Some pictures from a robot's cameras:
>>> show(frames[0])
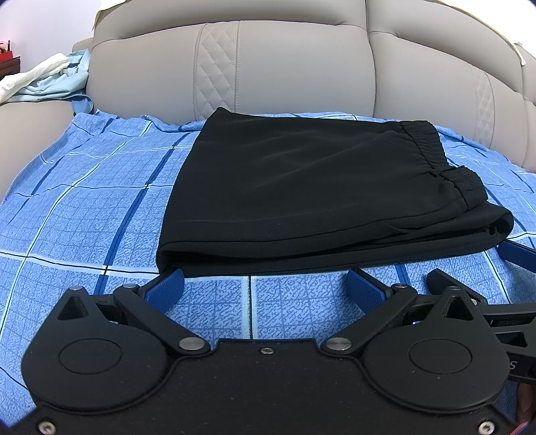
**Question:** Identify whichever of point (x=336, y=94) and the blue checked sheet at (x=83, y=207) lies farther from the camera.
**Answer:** point (x=336, y=94)

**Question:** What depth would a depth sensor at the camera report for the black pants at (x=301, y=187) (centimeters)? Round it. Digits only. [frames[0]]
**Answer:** 18

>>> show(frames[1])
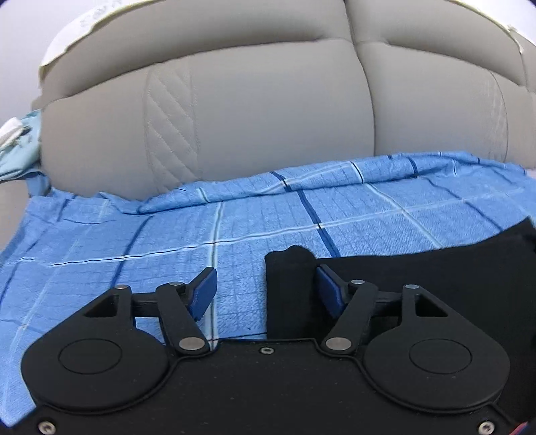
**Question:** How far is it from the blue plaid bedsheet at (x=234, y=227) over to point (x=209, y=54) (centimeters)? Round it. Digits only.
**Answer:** 29

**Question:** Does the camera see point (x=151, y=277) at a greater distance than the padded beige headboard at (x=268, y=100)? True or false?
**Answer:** False

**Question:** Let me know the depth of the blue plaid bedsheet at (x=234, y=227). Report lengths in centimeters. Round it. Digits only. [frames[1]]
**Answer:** 27

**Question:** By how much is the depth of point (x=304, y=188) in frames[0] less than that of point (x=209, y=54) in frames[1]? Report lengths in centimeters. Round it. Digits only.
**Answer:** 16

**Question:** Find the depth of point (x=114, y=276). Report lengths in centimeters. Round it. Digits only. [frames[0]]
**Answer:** 15

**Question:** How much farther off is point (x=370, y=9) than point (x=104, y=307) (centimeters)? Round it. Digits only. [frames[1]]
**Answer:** 26

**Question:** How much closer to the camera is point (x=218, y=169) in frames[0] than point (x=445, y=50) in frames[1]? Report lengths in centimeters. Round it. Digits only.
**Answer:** 12

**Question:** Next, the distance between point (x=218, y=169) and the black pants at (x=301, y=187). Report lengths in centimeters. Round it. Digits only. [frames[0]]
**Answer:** 8

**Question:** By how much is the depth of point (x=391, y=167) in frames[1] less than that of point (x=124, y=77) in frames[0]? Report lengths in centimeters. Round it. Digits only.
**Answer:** 8

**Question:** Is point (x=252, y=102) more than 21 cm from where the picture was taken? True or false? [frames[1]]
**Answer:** True

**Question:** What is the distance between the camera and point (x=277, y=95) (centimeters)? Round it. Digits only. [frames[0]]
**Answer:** 44

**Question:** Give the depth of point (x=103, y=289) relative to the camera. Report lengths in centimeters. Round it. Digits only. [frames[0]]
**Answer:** 14

